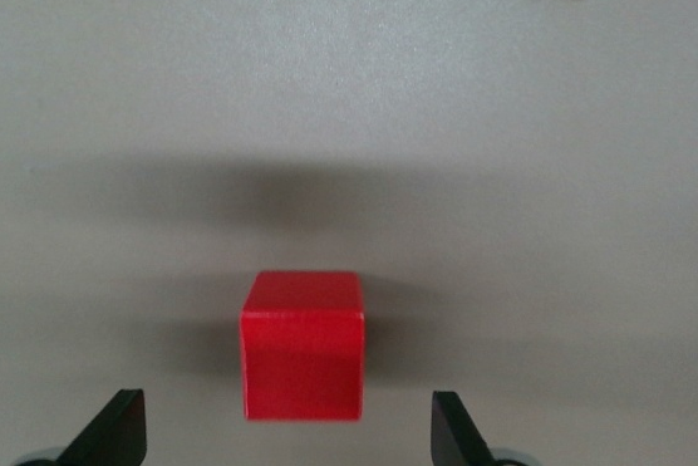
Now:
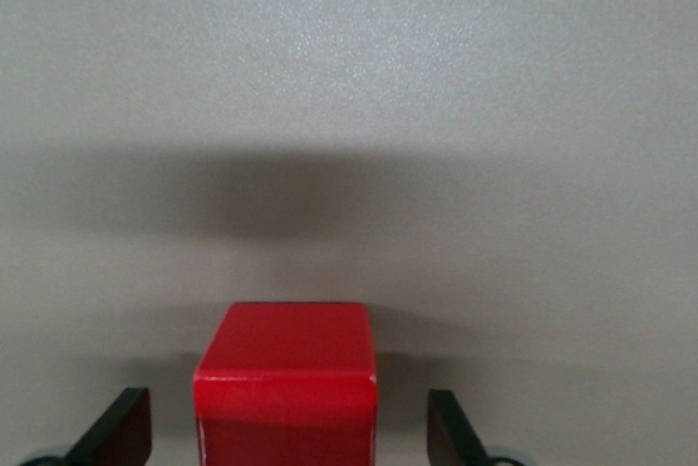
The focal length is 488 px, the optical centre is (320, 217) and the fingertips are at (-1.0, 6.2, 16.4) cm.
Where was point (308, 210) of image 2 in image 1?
[316, 204]
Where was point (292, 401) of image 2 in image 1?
[306, 332]
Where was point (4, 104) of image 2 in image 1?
[97, 124]
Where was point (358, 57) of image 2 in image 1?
[353, 92]
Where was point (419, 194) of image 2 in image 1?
[399, 192]
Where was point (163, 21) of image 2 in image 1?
[213, 66]
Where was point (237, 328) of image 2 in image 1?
[266, 285]
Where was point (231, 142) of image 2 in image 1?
[261, 153]
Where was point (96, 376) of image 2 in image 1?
[152, 330]
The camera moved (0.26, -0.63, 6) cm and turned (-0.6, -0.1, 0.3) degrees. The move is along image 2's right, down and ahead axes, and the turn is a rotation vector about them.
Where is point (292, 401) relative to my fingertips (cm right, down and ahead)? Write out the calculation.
Match in image 1: (306, 332)
Lens distortion: small
Corrected for the turn = (306, 332) rotated by (0.6, 0.1, -0.3) degrees = (307, 327)
Parallax in y = 327 − 401 = -74 px
Pixels from centre = 327 − 217 = 110 px
Depth = (focal length × move down − pixels from centre × move ahead) / parallax = (488 × (-0.63) − 110 × 6) / (-74) = (-307.44 − 660) / (-74) = -967.44 / (-74) = 13.1 cm
Right of the camera = (x − centre x) × depth / focal length = (292 − 320) × 13.1 / 488 = -0.8 cm
Down from the camera = (y − centre y) × depth / focal length = (401 − 217) × 13.1 / 488 = 4.9 cm
Offset = (right, down, depth) − fingertips = (-0.8, 4.9, 13.1) − (-1.0, 6.2, 16.4) = (0.2, -1.3, -3.3) cm
Between the fingers? maybe
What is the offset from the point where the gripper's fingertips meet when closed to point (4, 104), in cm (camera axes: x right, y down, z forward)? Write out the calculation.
Match in image 1: (97, 124)
Lens distortion: small
Corrected for the turn = (97, 124) rotated by (0.6, 0.1, -0.3) degrees = (97, 120)
Parallax in x = 97 − 4 = 93 px
Pixels from centre = 97 − 320 = -223 px
Depth = (focal length × move right − pixels from centre × move ahead) / parallax = (488 × 0.26 − (-223) × 6) / 93 = (126.88 − (-1338)) / 93 = 1464.88 / 93 = 15.8 cm
Right of the camera = (x − centre x) × depth / focal length = (4 − 320) × 15.8 / 488 = -10.2 cm
Down from the camera = (y − centre y) × depth / focal length = (104 − 217) × 15.8 / 488 = -3.7 cm
Offset = (right, down, depth) − fingertips = (-10.2, -3.7, 15.8) − (-1.0, 6.2, 16.4) = (-9.2, -9.9, -0.6) cm
Between the fingers? no
